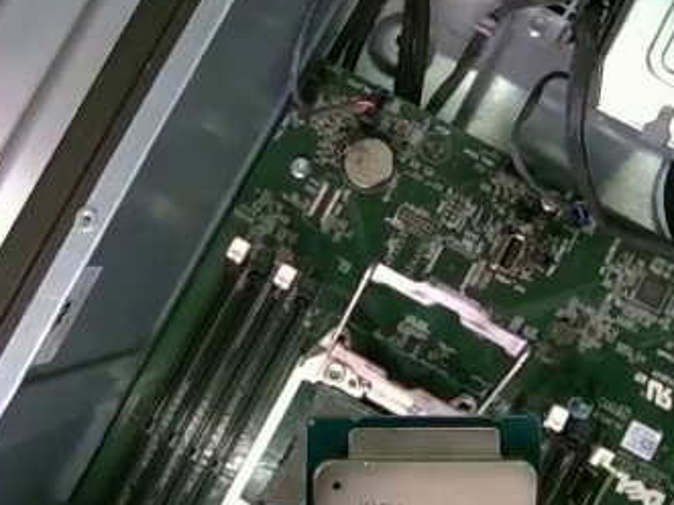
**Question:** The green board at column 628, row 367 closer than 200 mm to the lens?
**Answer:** No

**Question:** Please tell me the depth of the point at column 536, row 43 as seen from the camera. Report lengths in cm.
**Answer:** Looks like 33.4 cm.

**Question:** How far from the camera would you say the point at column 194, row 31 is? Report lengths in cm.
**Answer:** The point at column 194, row 31 sits about 17.8 cm away.

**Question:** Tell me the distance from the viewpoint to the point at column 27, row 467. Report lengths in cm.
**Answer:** That's 27.0 cm.

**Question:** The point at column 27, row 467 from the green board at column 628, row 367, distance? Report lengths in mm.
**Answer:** Estimated: 221 mm.

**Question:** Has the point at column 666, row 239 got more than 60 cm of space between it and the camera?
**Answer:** No

